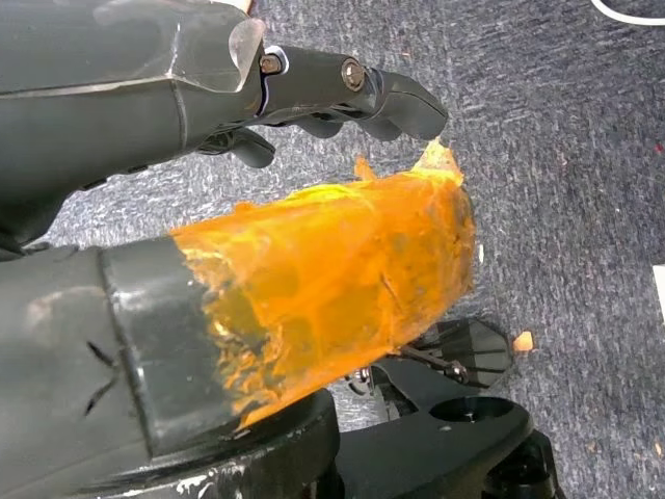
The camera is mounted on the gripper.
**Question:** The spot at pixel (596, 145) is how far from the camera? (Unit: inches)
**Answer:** That's 22.0 inches.

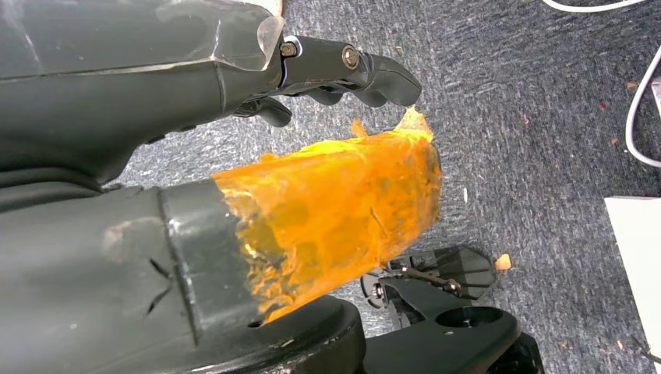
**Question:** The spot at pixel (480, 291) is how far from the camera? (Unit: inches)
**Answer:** That's 22.6 inches.

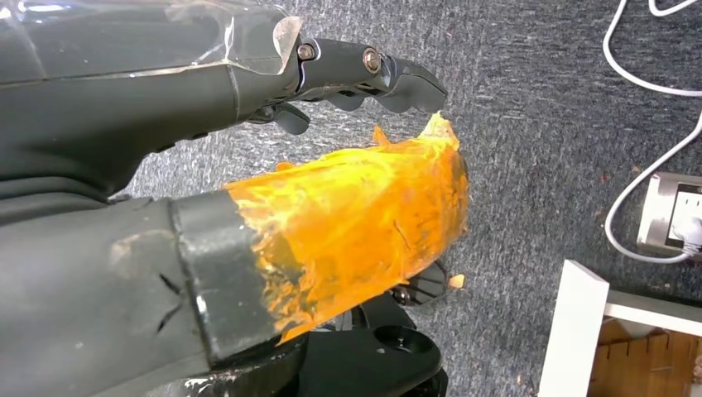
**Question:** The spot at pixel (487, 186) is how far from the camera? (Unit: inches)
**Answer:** That's 24.4 inches.

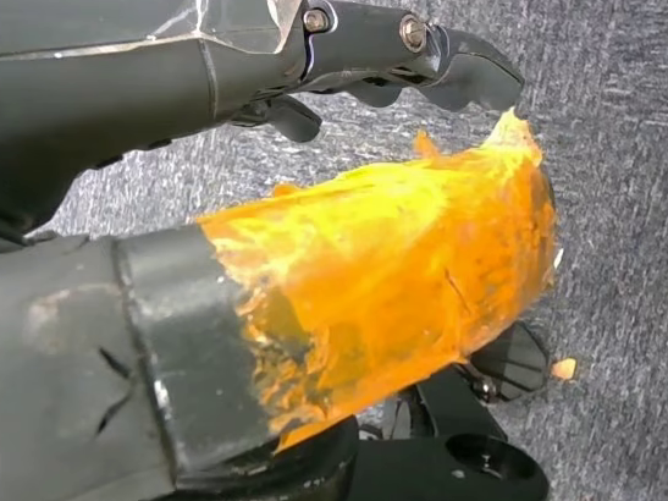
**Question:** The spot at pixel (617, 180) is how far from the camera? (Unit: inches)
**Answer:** That's 22.5 inches.

